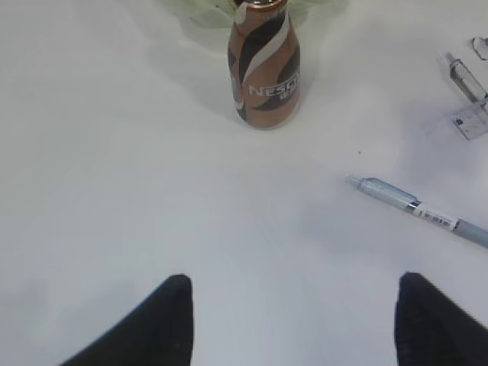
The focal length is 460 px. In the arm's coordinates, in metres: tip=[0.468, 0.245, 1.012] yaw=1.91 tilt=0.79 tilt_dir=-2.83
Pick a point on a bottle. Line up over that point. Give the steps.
Bottle: at (262, 44)
Where the gripper would land: (280, 361)
Error right in the image ~ -0.016 m
Error up in the image ~ 0.199 m
Image right, in the arm's axes = (cos(yaw), sin(yaw)) = (cos(1.91), sin(1.91)) = (-0.333, 0.943)
Image up, in the arm's axes = (-sin(yaw), cos(yaw)) = (-0.943, -0.333)
Move = error right * image right + error up * image up = -0.016 * (-0.333, 0.943) + 0.199 * (-0.943, -0.333) = (-0.182, -0.081) m
New position = tip + move = (0.468, 0.245) + (-0.182, -0.081) = (0.286, 0.164) m
Distance to move = sqrt((-0.182)**2 + (-0.081)**2) = 0.199 m
Lined up before moving (within 0.02 m)? 0.199 >= 0.02, so no
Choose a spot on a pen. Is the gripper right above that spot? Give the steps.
Pen: at (375, 188)
Where the gripper would land: (280, 361)
Error right in the image ~ 0.078 m
Error up in the image ~ 0.134 m
Image right, in the arm's axes = (cos(yaw), sin(yaw)) = (cos(1.91), sin(1.91)) = (-0.333, 0.943)
Image up, in the arm's axes = (-sin(yaw), cos(yaw)) = (-0.943, -0.333)
Move = error right * image right + error up * image up = 0.078 * (-0.333, 0.943) + 0.134 * (-0.943, -0.333) = (-0.152, 0.029) m
New position = tip + move = (0.468, 0.245) + (-0.152, 0.029) = (0.316, 0.274) m
Distance to move = sqrt((-0.152)**2 + 0.029**2) = 0.155 m
Lined up (within 0.02 m)? 0.155 >= 0.02, so no
